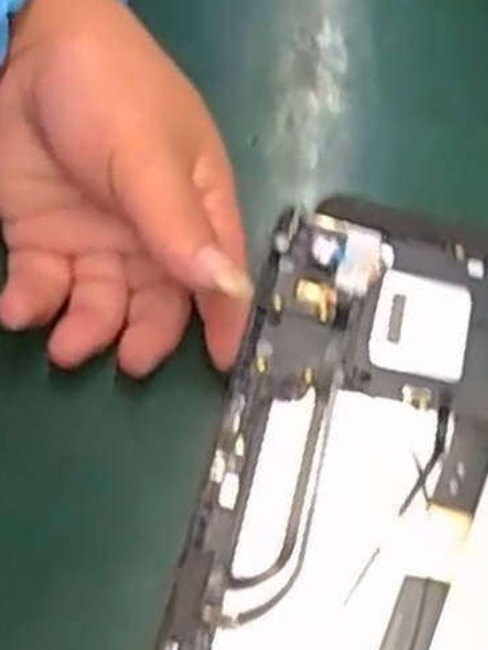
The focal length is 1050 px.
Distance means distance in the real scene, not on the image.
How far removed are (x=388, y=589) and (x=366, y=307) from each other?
85 mm

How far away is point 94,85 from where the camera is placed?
0.321 meters

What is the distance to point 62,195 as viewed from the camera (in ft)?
1.129

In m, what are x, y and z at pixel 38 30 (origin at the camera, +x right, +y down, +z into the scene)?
(-0.064, -0.092, 0.326)

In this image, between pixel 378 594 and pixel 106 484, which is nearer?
pixel 378 594

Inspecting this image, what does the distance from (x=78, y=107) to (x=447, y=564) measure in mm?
170

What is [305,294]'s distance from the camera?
0.331 m

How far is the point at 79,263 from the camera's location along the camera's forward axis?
34.6 cm

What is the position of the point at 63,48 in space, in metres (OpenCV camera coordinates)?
(-0.056, -0.086, 0.324)

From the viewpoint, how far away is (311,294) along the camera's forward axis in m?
0.331

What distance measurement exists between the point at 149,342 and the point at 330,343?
59 millimetres

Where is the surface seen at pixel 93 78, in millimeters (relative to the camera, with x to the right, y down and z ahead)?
(-46, -76, 322)

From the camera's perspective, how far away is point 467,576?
11.36 inches

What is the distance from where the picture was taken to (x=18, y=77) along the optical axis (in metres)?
0.333

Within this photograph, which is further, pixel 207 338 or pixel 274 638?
pixel 207 338

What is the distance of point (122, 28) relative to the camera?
13.29 inches

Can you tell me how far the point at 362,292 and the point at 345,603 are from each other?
0.094 m

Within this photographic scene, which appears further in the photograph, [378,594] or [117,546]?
[117,546]

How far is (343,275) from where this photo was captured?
0.332 m

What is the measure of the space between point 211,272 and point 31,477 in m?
0.084
